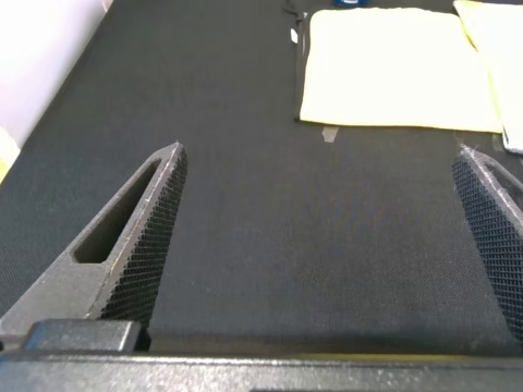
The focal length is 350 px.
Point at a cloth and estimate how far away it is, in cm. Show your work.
Pixel: (396, 74)
Opposite edges: (305, 63), (485, 71)
Span in the image = sqrt((485 - 305)**2 + (71 - 63)**2) = 180 px
True span ~ 25.8 cm
Distance from the camera = focal length * true span / span in the image = 350 * 25.8 / 180 = 50.2 cm
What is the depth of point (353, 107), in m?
0.46
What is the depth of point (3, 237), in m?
0.33
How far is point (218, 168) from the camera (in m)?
0.39
